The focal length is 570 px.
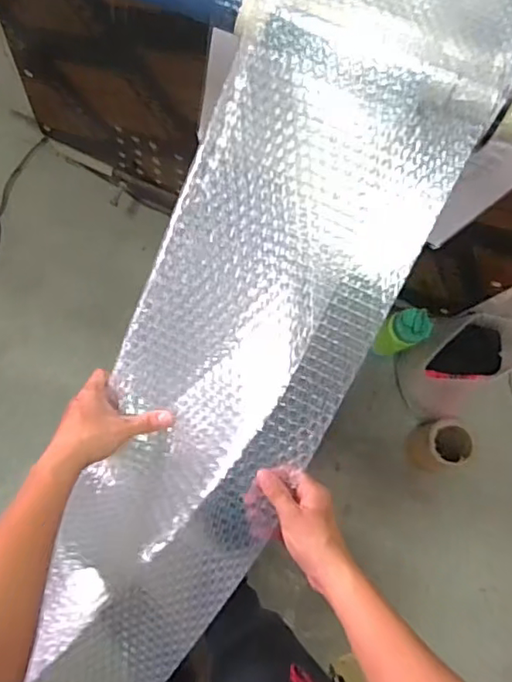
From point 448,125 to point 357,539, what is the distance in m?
0.97

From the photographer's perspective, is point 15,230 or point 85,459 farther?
point 15,230

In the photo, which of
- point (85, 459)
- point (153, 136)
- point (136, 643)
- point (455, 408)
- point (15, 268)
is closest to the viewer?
point (85, 459)

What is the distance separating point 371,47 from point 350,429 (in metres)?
0.90

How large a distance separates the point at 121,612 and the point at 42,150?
43.97 inches

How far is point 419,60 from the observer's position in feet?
1.70

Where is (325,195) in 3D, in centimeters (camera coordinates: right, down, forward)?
(5.9, -13.7, 53.2)

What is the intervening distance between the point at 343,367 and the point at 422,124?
0.23 meters

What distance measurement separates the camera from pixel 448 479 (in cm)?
131.6

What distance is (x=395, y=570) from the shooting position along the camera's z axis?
4.190ft

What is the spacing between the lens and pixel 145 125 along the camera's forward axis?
96.8cm

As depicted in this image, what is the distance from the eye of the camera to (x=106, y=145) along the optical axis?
1.07 meters

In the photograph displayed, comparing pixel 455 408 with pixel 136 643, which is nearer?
pixel 136 643

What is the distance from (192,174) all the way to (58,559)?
0.39 metres

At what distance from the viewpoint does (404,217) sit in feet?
1.72

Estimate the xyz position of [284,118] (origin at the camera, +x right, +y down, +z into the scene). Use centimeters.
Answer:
(2.1, -20.7, 51.9)

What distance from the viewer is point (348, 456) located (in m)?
1.29

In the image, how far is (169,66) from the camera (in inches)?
31.60

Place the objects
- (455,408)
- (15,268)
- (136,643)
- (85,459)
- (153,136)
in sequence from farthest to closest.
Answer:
(455,408), (15,268), (153,136), (136,643), (85,459)

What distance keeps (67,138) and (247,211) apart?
0.77 m

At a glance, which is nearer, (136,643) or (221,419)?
(221,419)

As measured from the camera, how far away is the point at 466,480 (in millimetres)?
1320

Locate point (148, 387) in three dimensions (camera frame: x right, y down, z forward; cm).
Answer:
(-11.5, 4.5, 57.7)
